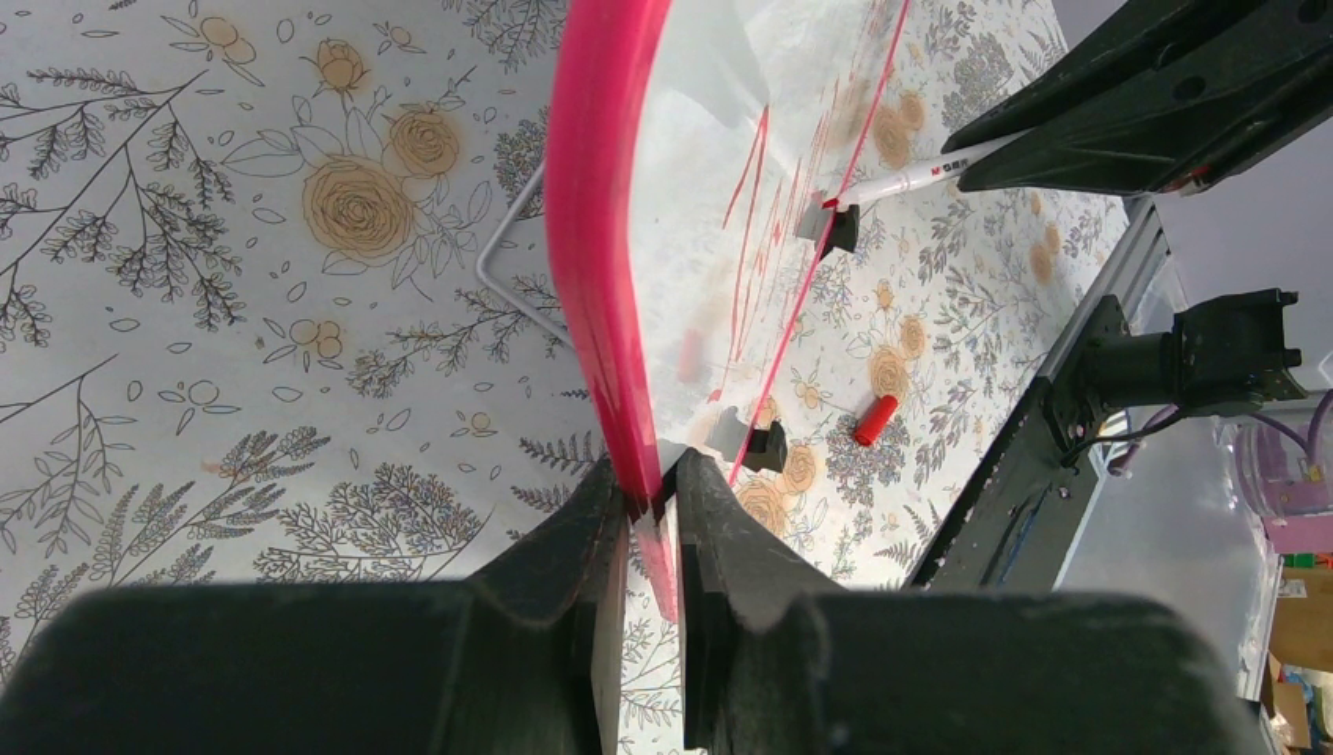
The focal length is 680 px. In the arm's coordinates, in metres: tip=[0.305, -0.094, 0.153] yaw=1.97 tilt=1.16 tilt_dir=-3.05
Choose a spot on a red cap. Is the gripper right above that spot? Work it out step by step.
Red cap: pixel (876, 417)
Where the gripper would land: (451, 487)
Offset right in the picture ≈ 0.260 m
Offset up in the picture ≈ 0.050 m
Picture right, in the arm's axes = (cos(yaw), sin(yaw)) = (cos(1.97), sin(1.97)) = (-0.389, 0.921)
Picture up, in the arm's axes = (-sin(yaw), cos(yaw)) = (-0.921, -0.389)
Move = offset right × picture right + offset up × picture up = 0.260 × (-0.389, 0.921) + 0.050 × (-0.921, -0.389) = (-0.147, 0.220) m
Target = tip + move = (0.305, -0.094) + (-0.147, 0.220) = (0.158, 0.126) m
Distance to move = √((-0.147)² + 0.220²) = 0.265 m
Lined up (within 0.02 m)? 0.265 ≥ 0.02, so no
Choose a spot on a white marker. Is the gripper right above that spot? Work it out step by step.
White marker: pixel (928, 172)
Where the gripper would land: (451, 487)
Offset right in the picture ≈ 0.147 m
Offset up in the picture ≈ 0.128 m
Picture right, in the arm's axes = (cos(yaw), sin(yaw)) = (cos(1.97), sin(1.97)) = (-0.389, 0.921)
Picture up, in the arm's axes = (-sin(yaw), cos(yaw)) = (-0.921, -0.389)
Move = offset right × picture right + offset up × picture up = 0.147 × (-0.389, 0.921) + 0.128 × (-0.921, -0.389) = (-0.175, 0.086) m
Target = tip + move = (0.305, -0.094) + (-0.175, 0.086) = (0.130, -0.008) m
Distance to move = √((-0.175)² + 0.086²) = 0.195 m
Lined up (within 0.02 m)? 0.195 ≥ 0.02, so no
